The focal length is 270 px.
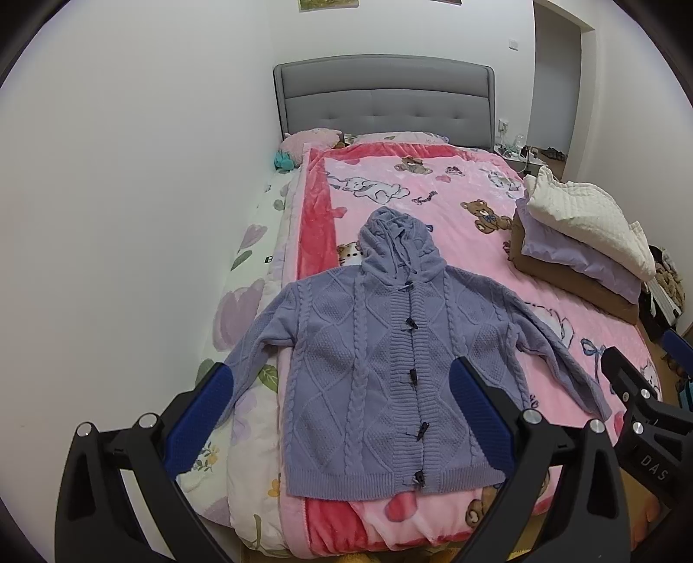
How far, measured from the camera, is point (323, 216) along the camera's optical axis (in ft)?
3.126

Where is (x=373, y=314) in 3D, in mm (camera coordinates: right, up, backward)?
(73, -51, -627)

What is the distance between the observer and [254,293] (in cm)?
77.9

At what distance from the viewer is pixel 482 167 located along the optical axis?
47.93 inches

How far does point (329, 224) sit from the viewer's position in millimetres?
913

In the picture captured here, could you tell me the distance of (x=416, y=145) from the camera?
134.9cm

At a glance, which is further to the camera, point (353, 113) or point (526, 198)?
point (353, 113)

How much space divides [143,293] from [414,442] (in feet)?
2.000

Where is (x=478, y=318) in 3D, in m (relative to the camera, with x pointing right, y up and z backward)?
(0.336, -0.063, -0.600)

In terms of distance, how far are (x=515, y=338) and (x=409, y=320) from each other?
25.6cm

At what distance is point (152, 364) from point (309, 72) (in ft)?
5.955

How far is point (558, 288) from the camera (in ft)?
2.103

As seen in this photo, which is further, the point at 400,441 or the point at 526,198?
the point at 526,198

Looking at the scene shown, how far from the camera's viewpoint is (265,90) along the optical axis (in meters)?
1.169

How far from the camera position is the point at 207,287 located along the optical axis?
724 mm

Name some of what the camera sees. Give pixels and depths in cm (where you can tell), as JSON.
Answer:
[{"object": "purple cable-knit hooded cardigan", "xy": [390, 360]}, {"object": "pink cartoon blanket", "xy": [438, 191], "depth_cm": 104.6}]

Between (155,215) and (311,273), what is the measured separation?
1.472 ft

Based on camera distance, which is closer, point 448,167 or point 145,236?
point 145,236
